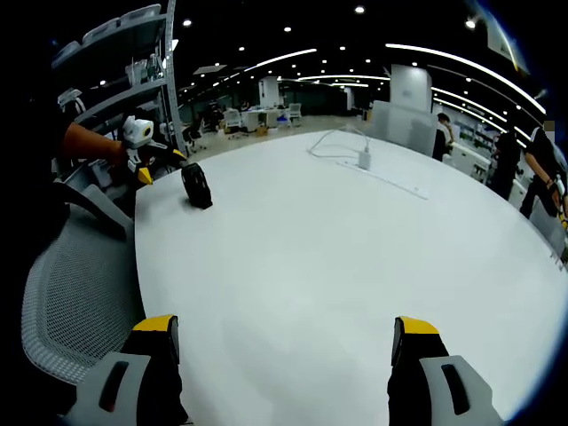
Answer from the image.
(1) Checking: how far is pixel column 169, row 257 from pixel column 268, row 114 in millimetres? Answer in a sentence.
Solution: The real-world distance between pixel column 169, row 257 and pixel column 268, row 114 is approximately 4690 millimeters.
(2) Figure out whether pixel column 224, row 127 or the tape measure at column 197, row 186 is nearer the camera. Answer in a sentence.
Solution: In the depth comparison of the tape measure at column 197, row 186 and pixel column 224, row 127, the closer one is the tape measure at column 197, row 186.
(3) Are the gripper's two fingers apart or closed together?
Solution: Apart
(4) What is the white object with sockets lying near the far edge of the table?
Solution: A power strip
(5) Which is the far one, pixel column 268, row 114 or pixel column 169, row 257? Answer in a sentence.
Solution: When pixel column 268, row 114 and pixel column 169, row 257 are compared by camera distance, the farther is pixel column 268, row 114.
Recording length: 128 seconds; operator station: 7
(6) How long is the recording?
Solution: 128 seconds
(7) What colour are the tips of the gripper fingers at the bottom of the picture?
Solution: Yellow-orange
